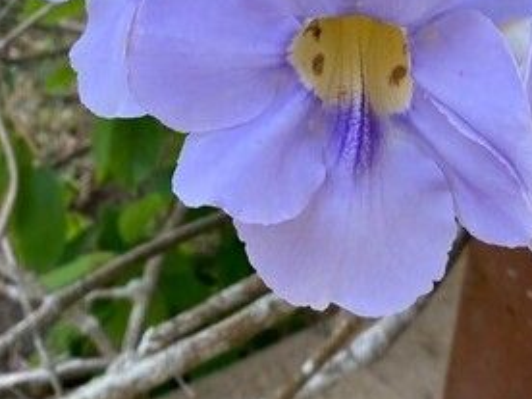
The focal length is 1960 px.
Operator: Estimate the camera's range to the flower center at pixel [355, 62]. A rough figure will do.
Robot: 0.34 m
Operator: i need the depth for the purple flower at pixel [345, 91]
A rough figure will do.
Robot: 0.34 m
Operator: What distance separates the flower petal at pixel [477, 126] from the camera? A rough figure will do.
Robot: 0.32 m
